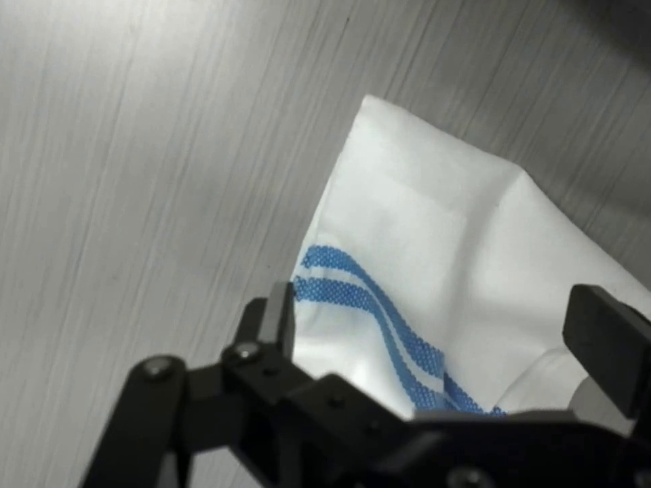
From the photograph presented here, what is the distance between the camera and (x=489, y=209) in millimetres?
196

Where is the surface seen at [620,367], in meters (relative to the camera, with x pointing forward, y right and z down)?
(0.131, 0.079, 0.033)

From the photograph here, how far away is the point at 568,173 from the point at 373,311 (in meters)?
0.098

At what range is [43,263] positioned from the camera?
230 mm

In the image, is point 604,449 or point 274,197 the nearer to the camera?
point 604,449

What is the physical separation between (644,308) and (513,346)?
0.050m

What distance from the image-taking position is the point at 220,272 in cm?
22.6

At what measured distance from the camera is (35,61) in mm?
203

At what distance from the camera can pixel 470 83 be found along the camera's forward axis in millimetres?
195

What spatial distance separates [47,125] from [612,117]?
0.755 ft

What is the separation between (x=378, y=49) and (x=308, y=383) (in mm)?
143

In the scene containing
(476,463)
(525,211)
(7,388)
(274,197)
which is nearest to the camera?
(476,463)

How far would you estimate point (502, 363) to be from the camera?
0.208m

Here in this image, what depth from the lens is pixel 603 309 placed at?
0.140 meters

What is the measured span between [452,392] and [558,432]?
12.4 centimetres

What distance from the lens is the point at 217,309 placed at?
0.232 m

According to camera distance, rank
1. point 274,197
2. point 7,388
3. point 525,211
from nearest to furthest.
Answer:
point 525,211 < point 274,197 < point 7,388

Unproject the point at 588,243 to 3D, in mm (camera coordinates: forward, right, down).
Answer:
(193, 103, 0)

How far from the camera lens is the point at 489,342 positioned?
0.206 meters

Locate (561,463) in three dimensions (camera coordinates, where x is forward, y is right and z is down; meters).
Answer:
(0.085, 0.041, 0.038)

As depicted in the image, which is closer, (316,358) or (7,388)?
(316,358)

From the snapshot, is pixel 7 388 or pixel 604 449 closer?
pixel 604 449

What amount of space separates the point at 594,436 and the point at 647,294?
11.9 centimetres
